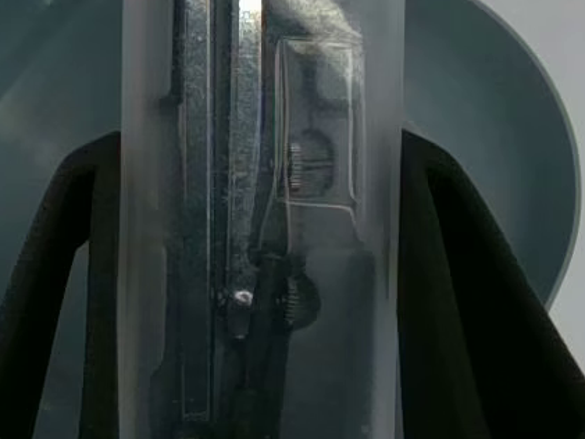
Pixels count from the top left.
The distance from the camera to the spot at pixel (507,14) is 21.5 centimetres.
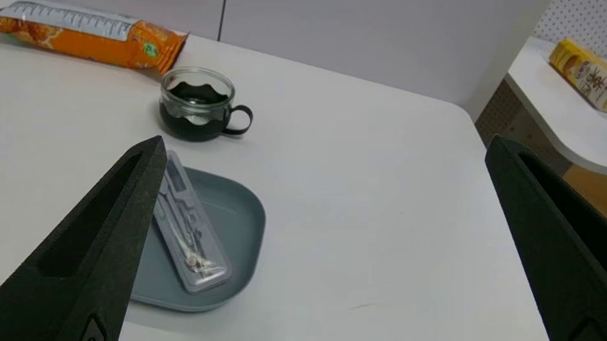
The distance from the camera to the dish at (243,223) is 36.0 centimetres.
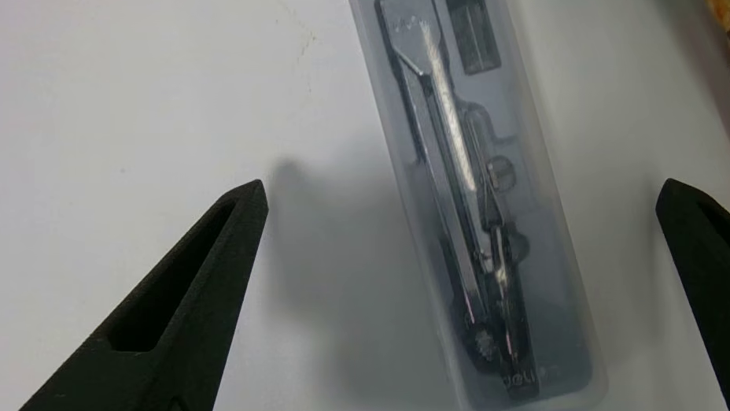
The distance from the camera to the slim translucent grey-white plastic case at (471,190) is 12.1 centimetres.
